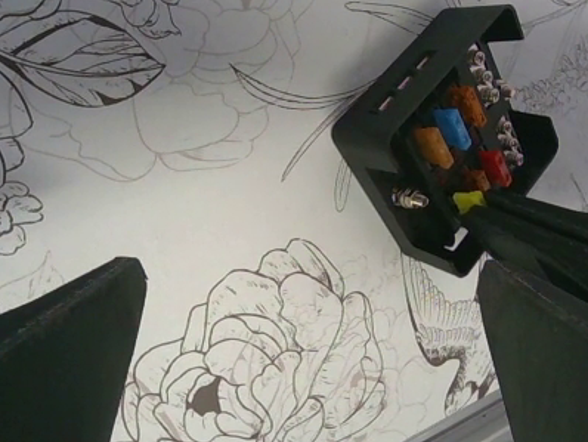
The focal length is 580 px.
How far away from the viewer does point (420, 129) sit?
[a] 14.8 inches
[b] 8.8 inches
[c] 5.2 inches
b
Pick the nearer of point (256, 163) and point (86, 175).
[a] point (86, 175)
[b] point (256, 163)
a
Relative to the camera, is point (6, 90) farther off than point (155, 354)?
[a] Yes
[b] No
b
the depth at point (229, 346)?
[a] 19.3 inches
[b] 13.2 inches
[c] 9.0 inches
c
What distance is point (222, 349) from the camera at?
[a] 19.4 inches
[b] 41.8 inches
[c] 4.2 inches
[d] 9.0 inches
d
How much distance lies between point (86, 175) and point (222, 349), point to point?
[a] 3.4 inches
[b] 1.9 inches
a
